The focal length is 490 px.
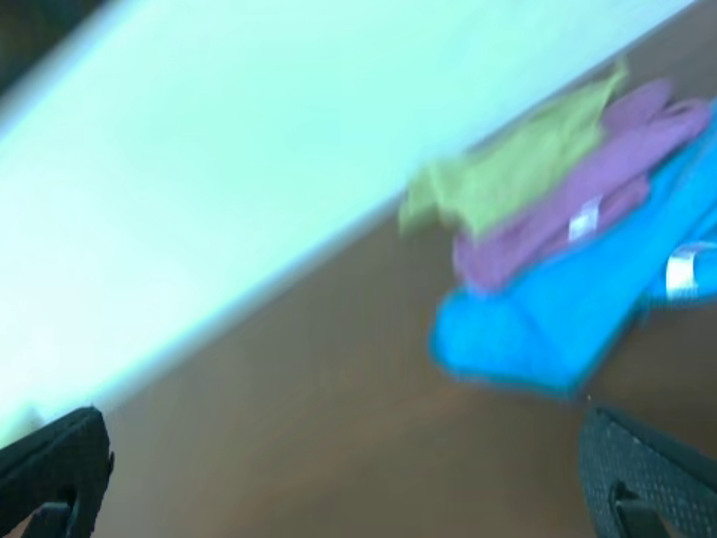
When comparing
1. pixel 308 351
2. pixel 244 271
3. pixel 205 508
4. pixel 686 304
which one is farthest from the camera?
pixel 244 271

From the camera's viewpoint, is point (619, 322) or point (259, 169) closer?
point (619, 322)

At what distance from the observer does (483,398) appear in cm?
33.3

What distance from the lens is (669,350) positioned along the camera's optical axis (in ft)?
0.934

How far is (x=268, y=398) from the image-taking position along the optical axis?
47.0 cm

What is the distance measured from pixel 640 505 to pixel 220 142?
1.991 ft

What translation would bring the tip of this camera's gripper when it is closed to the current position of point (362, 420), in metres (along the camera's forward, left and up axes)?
(0.285, -0.007, -0.084)

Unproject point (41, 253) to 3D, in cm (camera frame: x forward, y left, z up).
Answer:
(65.8, 44.7, 2.2)

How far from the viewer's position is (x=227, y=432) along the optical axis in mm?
466

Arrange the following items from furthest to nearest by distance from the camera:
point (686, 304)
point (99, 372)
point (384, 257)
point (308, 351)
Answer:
1. point (99, 372)
2. point (384, 257)
3. point (308, 351)
4. point (686, 304)

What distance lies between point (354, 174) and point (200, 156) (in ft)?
0.656

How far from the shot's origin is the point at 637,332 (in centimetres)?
30.4

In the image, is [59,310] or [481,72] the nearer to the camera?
[481,72]

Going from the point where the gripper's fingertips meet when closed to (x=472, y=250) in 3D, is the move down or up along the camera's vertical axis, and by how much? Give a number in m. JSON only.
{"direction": "up", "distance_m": 0.049}

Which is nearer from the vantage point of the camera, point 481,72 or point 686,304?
point 686,304

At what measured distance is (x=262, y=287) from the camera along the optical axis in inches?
25.96

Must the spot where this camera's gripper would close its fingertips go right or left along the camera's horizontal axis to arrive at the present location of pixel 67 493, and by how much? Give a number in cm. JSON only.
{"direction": "left", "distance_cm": 4.7}

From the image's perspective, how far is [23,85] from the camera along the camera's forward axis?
1.834 ft

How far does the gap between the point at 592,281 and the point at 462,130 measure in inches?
13.58

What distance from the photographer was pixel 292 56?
567 millimetres

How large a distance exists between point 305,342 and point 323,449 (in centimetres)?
14.1

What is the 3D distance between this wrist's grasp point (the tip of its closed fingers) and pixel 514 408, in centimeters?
24.7

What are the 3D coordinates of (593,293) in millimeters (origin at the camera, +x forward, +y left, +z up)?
(325, -154, -16)

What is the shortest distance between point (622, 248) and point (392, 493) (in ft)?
0.738

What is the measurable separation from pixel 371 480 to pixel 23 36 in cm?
61.6

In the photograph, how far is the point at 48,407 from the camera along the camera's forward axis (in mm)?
767

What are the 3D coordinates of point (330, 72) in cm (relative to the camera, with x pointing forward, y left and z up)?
(57.8, 3.4, 23.6)
